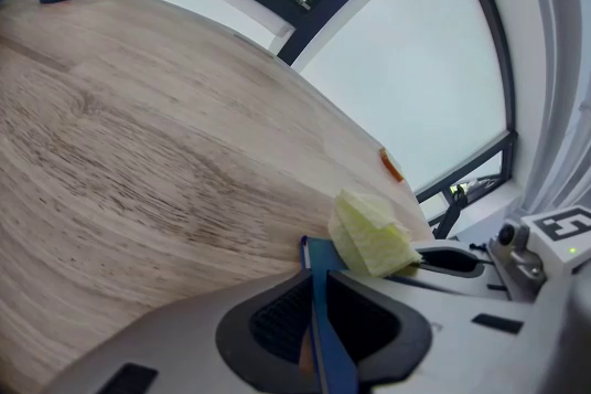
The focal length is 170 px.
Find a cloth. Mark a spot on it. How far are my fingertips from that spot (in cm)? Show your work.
Where the fingertips would meet: at (327, 265), depth ≈ 11.0 cm
Cloth: at (369, 234), depth ≈ 11.0 cm
Ahead = object depth − fingertip depth = 11.0 − 11.0 = 0.0 cm
Right of the fingertips ≈ 2.9 cm
Down from the fingertips ≈ -2.2 cm
Straight-line distance = √(ahead² + right² + down²) = √(0.0² + 2.9² + (-2.2)²) = 3.6 cm
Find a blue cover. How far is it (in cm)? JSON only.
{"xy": [329, 341], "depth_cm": 9.6}
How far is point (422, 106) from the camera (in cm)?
88.3
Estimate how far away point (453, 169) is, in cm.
132.0
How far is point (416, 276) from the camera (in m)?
0.10
